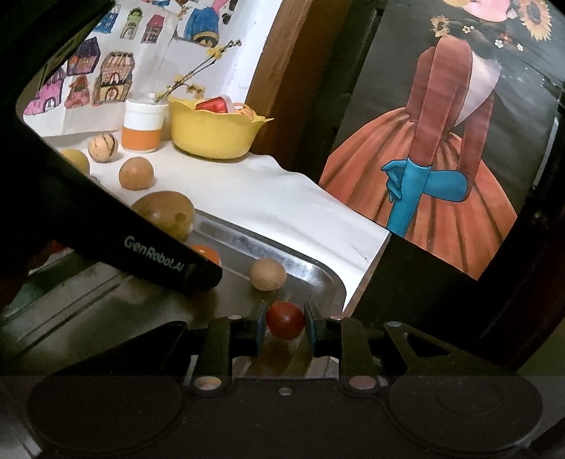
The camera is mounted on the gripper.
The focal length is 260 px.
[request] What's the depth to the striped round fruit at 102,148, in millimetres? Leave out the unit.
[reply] 310
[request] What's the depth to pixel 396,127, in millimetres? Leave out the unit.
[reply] 633
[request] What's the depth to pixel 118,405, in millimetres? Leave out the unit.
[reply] 40
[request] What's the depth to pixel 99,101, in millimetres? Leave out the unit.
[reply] 322
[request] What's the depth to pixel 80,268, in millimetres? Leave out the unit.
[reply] 159
